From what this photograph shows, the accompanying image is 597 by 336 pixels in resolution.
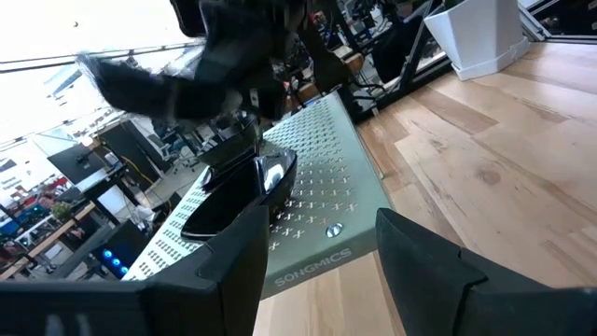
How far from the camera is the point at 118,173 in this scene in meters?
3.628

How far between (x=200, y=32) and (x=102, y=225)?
3.824 meters

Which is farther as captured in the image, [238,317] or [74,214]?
[74,214]

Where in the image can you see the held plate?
(244, 190)

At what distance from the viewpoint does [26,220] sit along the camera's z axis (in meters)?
2.754

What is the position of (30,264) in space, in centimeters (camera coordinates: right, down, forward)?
(-230.0, 80.5, 254.0)

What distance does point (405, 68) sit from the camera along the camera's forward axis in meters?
0.683

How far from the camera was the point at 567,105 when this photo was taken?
0.366 metres

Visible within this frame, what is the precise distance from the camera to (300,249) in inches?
6.50

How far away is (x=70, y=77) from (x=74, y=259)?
2574mm

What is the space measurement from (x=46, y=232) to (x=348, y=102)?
334.0 centimetres

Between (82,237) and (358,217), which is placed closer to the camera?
(358,217)

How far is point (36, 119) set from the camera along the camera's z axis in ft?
12.438

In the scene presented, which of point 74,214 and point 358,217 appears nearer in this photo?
point 358,217

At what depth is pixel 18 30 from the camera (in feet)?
11.321

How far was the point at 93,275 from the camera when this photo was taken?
305.1 centimetres

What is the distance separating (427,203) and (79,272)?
3672 millimetres

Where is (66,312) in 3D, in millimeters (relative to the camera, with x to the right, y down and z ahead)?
(-27, 16, 34)
